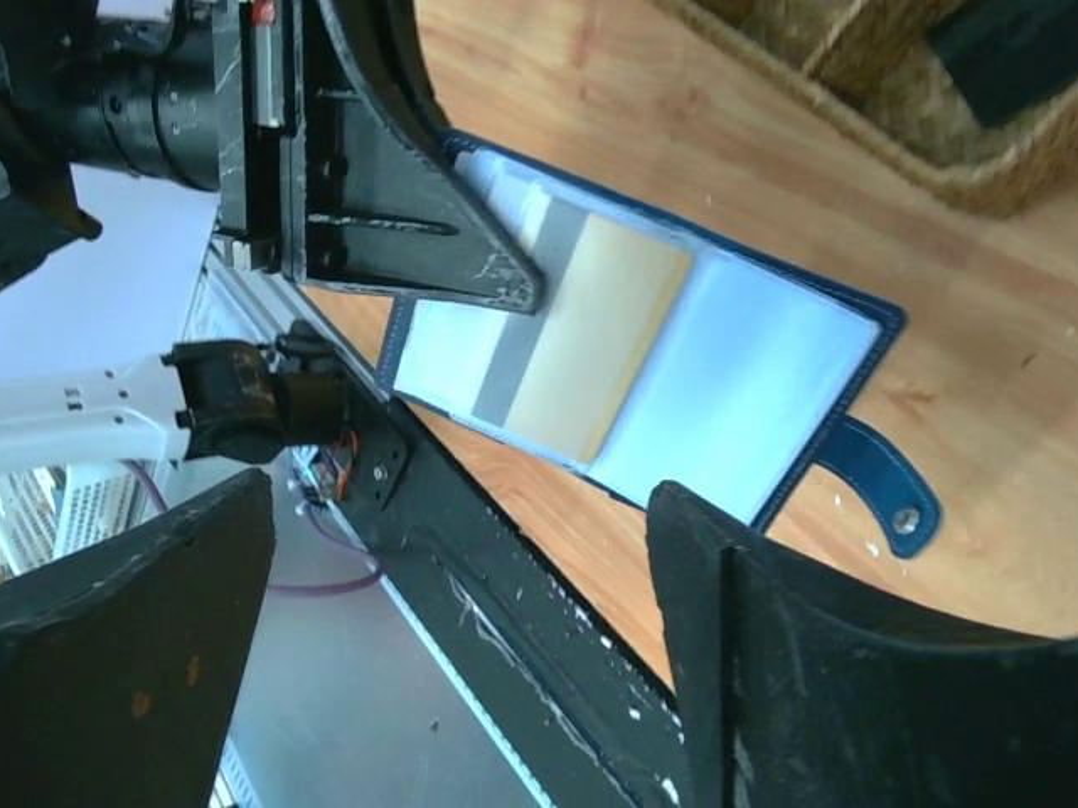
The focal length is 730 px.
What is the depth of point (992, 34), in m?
0.293
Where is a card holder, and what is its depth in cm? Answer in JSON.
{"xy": [686, 369], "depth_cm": 23.4}
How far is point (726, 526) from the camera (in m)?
0.112
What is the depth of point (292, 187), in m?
0.231
